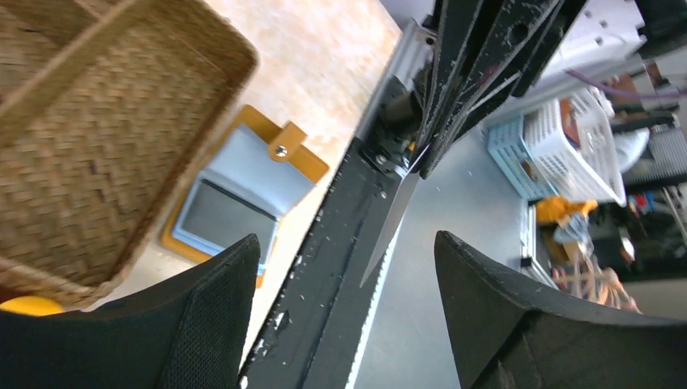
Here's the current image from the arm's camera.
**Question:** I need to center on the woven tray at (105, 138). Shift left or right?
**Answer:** Left

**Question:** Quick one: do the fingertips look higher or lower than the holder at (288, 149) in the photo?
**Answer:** Lower

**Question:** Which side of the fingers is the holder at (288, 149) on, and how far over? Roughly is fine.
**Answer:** 0.06m left

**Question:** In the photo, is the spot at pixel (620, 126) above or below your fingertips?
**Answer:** Above

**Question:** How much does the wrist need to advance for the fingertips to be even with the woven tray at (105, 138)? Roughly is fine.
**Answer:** ~0.13m

